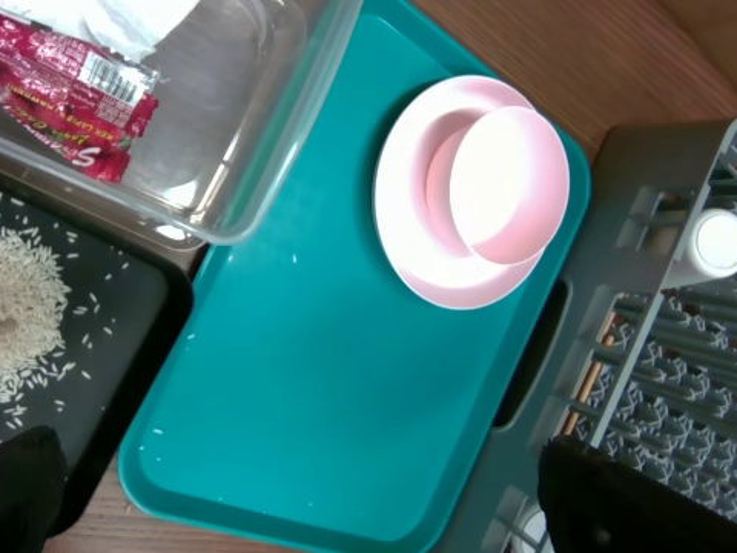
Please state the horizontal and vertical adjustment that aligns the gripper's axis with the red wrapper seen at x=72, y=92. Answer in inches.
left by 5.0 / up by 1.7

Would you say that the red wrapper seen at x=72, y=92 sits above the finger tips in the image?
yes

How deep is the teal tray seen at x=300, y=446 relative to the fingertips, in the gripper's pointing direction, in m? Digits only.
0.229

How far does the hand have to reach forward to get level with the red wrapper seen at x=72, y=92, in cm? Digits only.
21.8

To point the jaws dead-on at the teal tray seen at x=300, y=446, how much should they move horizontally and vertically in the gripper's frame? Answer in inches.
left by 0.2 / down by 8.8

